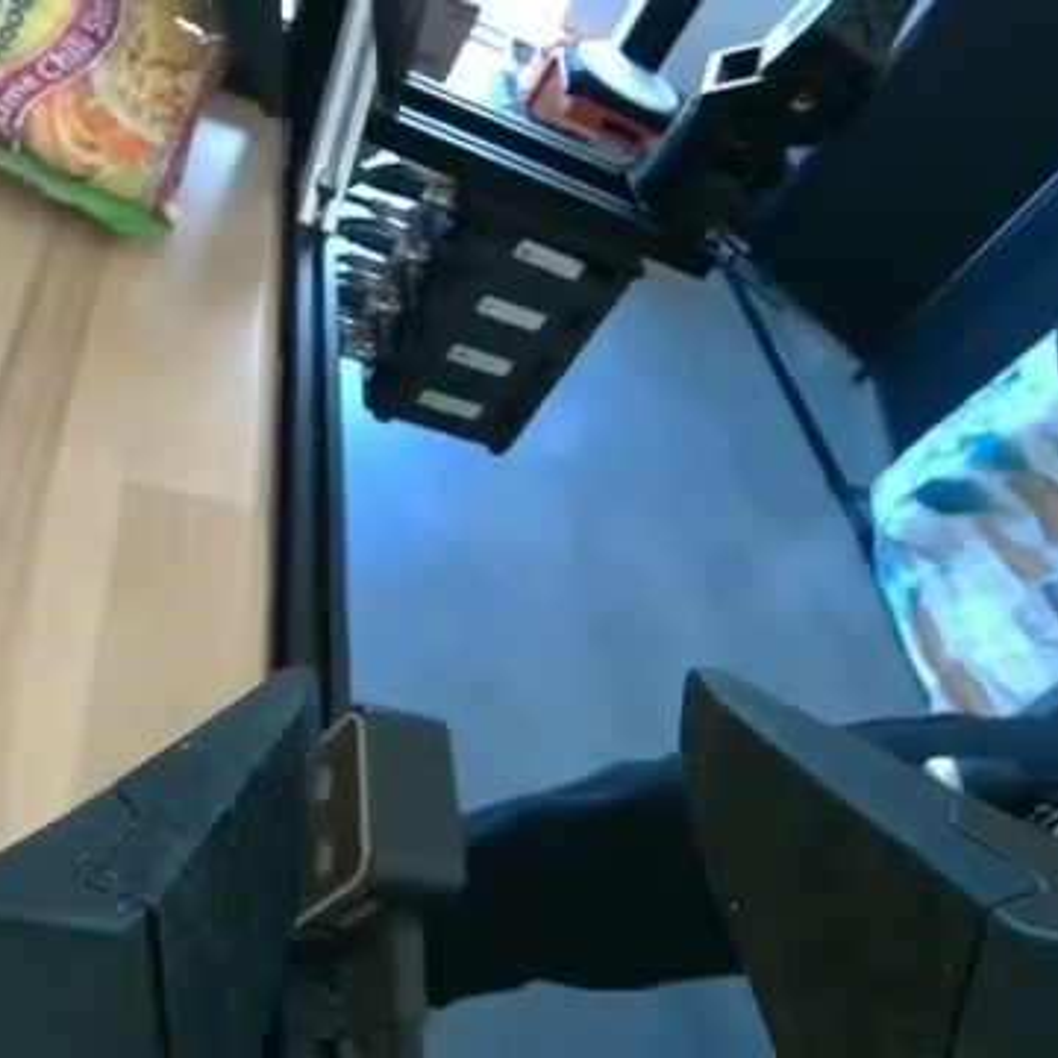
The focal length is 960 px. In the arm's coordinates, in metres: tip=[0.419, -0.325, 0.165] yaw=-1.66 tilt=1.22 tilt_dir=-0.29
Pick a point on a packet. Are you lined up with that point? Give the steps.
Packet: at (63, 83)
Where the gripper would land if lowered vertically: below the image
Gap right in the image ≈ -0.112 m
Gap up in the image ≈ 0.320 m
Image right, in the arm's axes = (cos(yaw), sin(yaw)) = (cos(-1.66), sin(-1.66)) = (-0.089, -0.996)
Image up, in the arm's axes = (-sin(yaw), cos(yaw)) = (0.996, -0.089)
Move = gap right · image right + gap up · image up = -0.112 · (-0.089, -0.996) + 0.320 · (0.996, -0.089) = (0.329, 0.083) m
New position = tip + move = (0.419, -0.325) + (0.329, 0.083) = (0.748, -0.242) m
Distance to move = √(0.329² + 0.083²) = 0.339 m
Lined up (within 0.02 m)? 0.339 ≥ 0.02, so no
